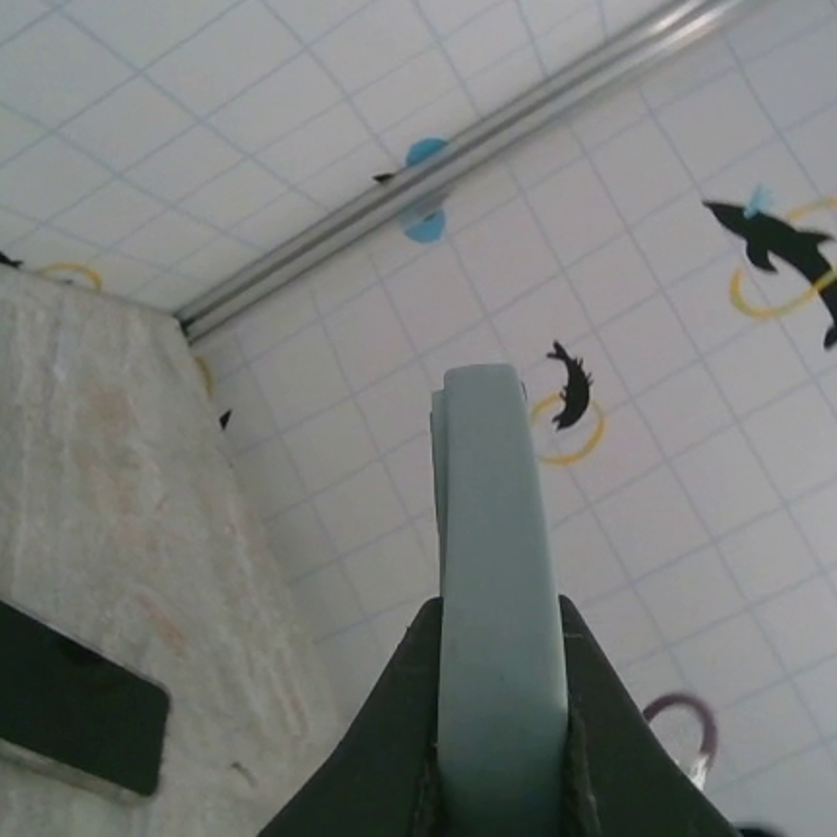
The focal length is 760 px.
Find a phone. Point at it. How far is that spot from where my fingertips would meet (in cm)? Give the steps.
Where the fingertips would meet: at (496, 637), depth ≈ 9.6 cm
Phone: at (20, 690), depth ≈ 40.0 cm
Ahead = object depth - fingertip depth = 40.0 - 9.6 = 30.4 cm
Right of the fingertips ≈ -24.9 cm
Down from the fingertips ≈ 13.5 cm
Straight-line distance = √(ahead² + right² + down²) = √(30.4² + (-24.9)² + 13.5²) = 41.6 cm
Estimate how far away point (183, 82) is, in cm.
52.7
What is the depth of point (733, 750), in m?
0.675
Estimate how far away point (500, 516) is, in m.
0.085
